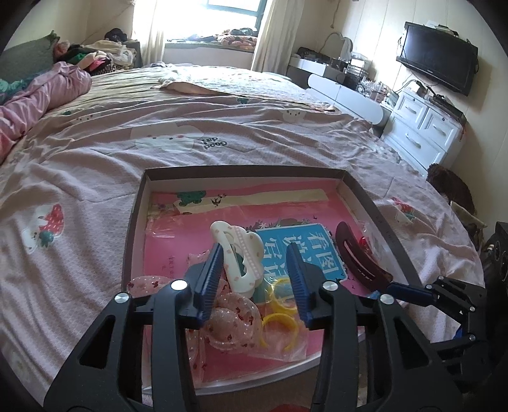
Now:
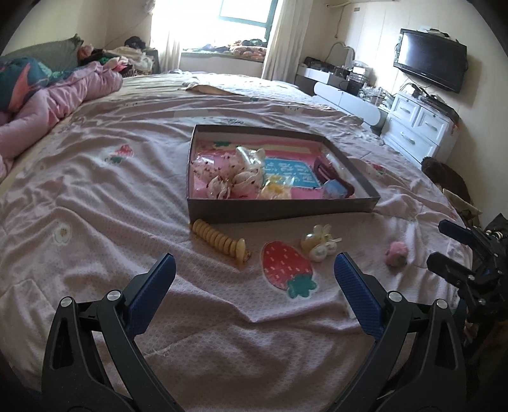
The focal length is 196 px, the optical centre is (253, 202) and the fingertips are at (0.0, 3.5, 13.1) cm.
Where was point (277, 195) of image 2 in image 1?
[287, 337]
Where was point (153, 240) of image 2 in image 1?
out of view
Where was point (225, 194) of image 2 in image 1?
[196, 359]
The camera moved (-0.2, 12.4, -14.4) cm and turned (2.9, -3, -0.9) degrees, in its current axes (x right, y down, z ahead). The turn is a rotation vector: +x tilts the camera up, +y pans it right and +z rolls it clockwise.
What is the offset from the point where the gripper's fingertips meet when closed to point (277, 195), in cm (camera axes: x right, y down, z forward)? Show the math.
Same point in image 1: (287, 337)
Lens distortion: too large to triangulate
Estimated depth ≈ 26.6 cm
Right of the camera = (x − centre x) × depth ÷ focal length = (277 − 253) × 26.6 ÷ 196 = 3.3 cm
Down from the camera = (y − centre y) × depth ÷ focal length = (195 − 202) × 26.6 ÷ 196 = -1.0 cm
Offset = (right, down, depth) − fingertips = (3.3, -1.0, 26.6) − (0.0, 3.5, 13.1) = (3.3, -4.5, 13.5) cm
If I closed now, would that point be between the fingertips? no
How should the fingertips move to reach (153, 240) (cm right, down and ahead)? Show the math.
Same point in image 1: out of view, so can't triangulate
Estimated depth ≈ 17.9 cm
Right of the camera ≈ -10.2 cm
Down from the camera ≈ 3.9 cm
Offset = (right, down, depth) − fingertips = (-10.2, 3.9, 17.9) − (0.0, 3.5, 13.1) = (-10.2, 0.4, 4.8) cm
If I closed now, would that point be between the fingertips? no
